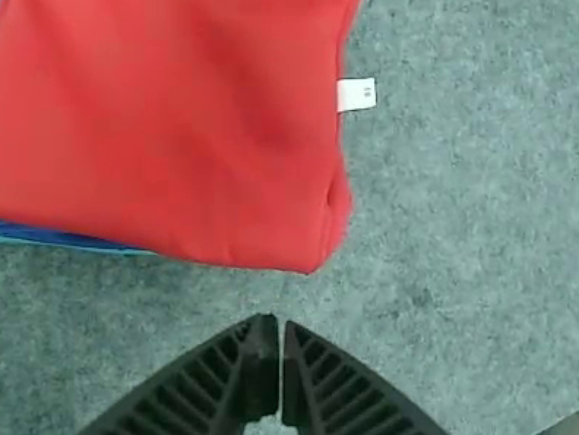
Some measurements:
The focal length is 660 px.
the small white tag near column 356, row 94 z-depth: 10.8 inches
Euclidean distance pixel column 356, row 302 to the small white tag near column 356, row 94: 5.0 inches
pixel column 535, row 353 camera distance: 15.9 inches
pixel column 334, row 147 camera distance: 10.6 inches
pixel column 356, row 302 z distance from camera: 14.0 inches
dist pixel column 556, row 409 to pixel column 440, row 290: 4.4 inches
